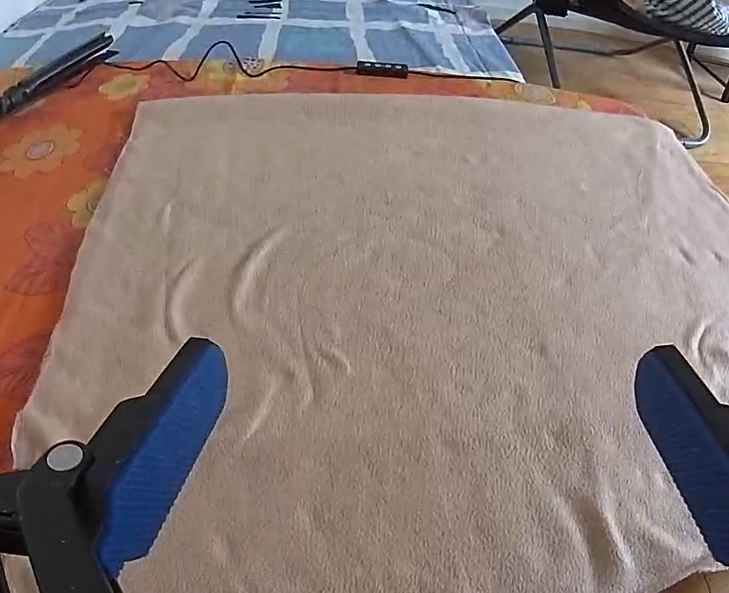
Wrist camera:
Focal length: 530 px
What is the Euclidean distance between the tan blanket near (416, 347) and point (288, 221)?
6.1 inches
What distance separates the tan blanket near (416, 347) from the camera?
14.2 inches
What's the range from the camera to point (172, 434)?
3.7 inches
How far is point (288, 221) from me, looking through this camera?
17.2 inches
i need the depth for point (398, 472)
11.9 inches
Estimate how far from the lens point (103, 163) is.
19.1 inches
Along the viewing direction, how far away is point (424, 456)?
12.2 inches
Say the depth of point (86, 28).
30.2 inches
